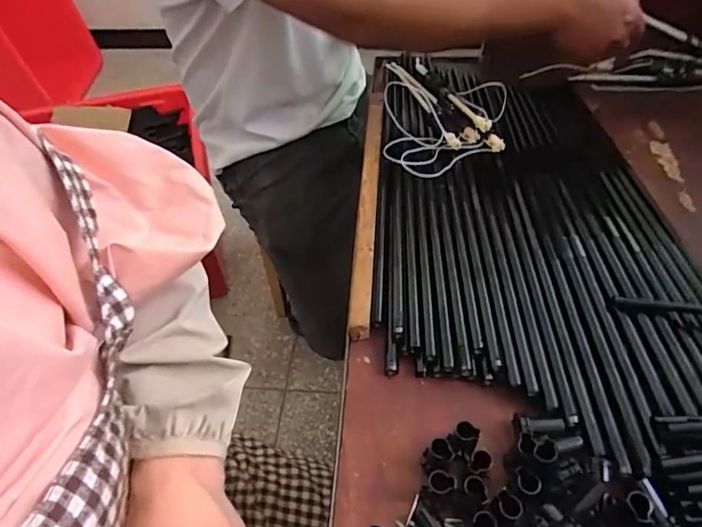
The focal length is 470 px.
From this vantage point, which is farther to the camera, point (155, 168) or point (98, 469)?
point (155, 168)

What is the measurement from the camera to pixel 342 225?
76.6 centimetres

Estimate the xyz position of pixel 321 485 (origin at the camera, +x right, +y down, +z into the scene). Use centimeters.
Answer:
(-3.1, 23.9, 50.8)

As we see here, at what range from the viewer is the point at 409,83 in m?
0.667

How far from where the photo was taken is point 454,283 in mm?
458

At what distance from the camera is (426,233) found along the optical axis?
0.508 meters

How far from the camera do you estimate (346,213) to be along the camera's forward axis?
0.780 metres

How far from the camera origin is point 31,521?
6.91 inches

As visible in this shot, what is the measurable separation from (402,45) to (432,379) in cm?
56.5

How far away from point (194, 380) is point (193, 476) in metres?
0.065

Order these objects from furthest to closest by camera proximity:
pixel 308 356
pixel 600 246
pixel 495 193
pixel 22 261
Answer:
1. pixel 308 356
2. pixel 495 193
3. pixel 600 246
4. pixel 22 261

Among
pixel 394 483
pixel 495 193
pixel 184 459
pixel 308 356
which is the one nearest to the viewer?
pixel 184 459

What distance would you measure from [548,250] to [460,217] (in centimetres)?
10.1

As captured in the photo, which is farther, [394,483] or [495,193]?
[495,193]

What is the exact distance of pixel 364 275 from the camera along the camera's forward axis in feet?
1.519

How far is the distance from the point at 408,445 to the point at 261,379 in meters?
0.877

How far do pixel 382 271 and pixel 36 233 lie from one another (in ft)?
0.996

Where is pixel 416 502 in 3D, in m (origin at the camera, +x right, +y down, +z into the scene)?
(0.048, 0.173, 0.341)

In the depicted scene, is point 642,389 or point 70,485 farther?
point 642,389

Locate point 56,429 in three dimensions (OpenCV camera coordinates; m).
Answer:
(-0.122, 0.069, 0.199)

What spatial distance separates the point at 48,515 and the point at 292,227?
2.038ft

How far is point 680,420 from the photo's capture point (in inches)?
13.47

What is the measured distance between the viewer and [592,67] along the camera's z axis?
2.327ft
